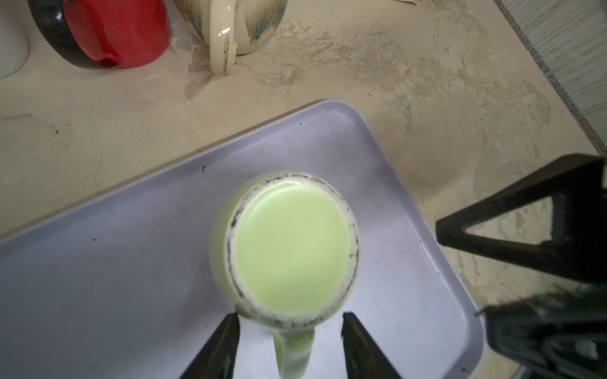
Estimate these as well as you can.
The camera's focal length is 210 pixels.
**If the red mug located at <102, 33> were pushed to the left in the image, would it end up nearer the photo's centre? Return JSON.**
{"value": "no"}

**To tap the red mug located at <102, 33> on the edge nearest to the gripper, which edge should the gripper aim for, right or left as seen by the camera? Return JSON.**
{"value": "right"}

